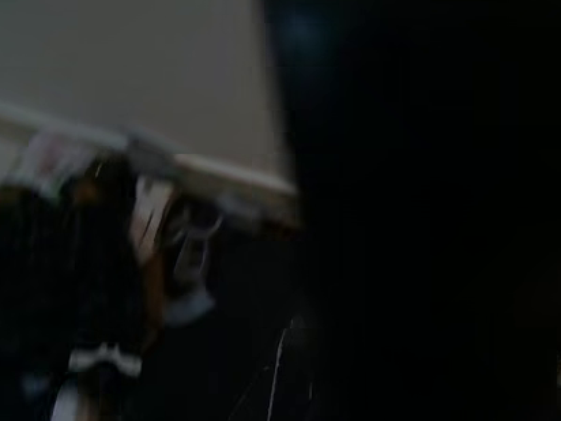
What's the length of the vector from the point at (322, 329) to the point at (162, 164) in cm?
78.1 cm
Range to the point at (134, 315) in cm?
74.7 cm
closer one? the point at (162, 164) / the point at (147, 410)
the point at (147, 410)
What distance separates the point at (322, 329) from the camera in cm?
10.0 cm
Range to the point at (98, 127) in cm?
88.8 cm
